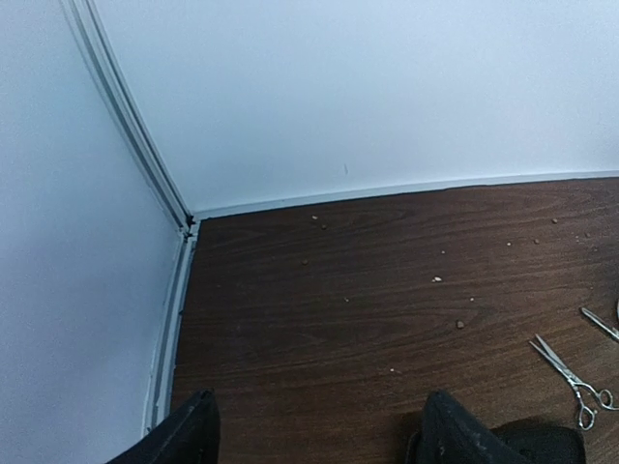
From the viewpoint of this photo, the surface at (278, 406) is 34 cm away.
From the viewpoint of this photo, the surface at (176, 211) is 55 cm away.
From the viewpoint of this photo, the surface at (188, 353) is 39 cm away.
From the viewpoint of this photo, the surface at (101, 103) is 36 cm away.
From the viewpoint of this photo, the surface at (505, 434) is 28 cm away.
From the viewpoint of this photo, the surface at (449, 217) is 49 cm away.
